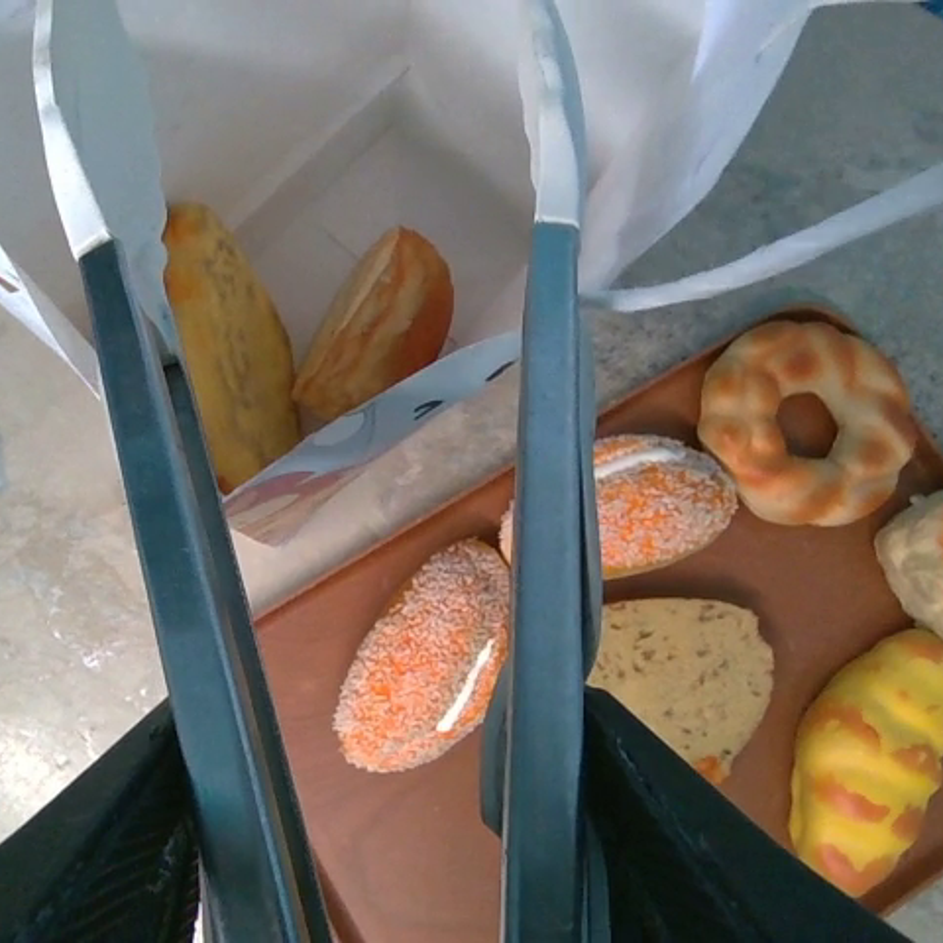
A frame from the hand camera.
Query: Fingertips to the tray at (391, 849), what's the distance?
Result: 30.5 centimeters
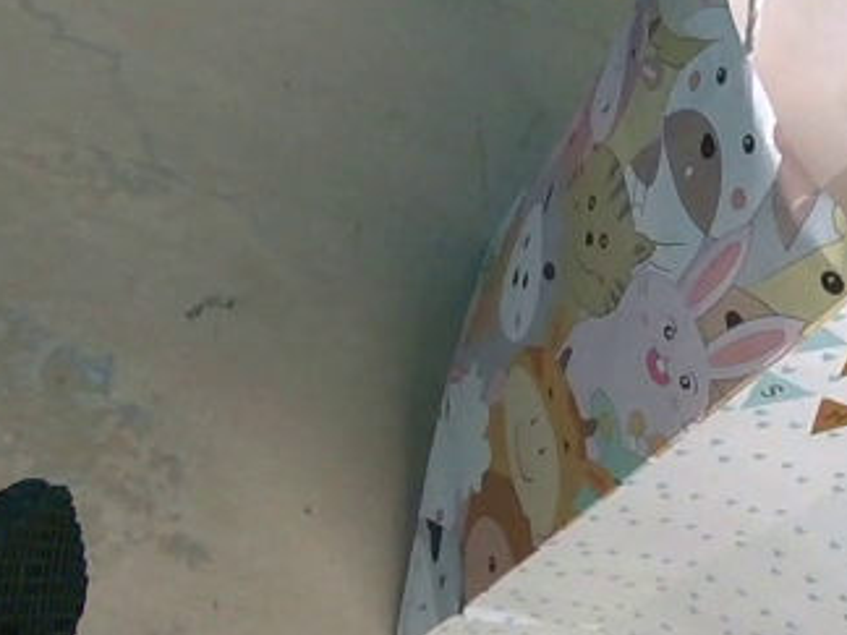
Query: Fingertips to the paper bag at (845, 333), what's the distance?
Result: 14.1 centimeters
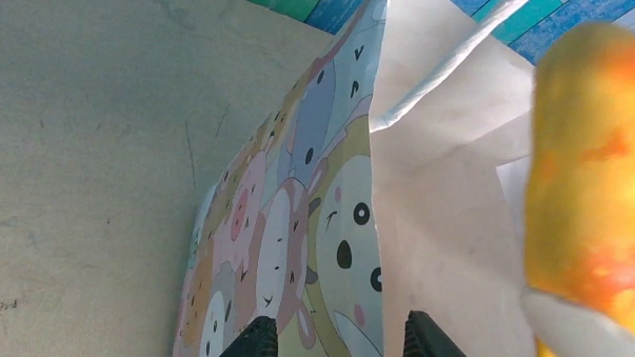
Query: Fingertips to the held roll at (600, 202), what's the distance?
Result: 7.0 centimeters
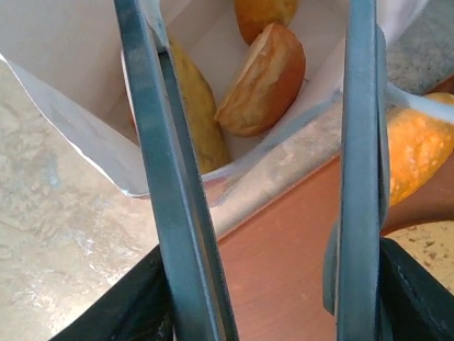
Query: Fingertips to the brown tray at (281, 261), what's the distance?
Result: 28.0 centimeters
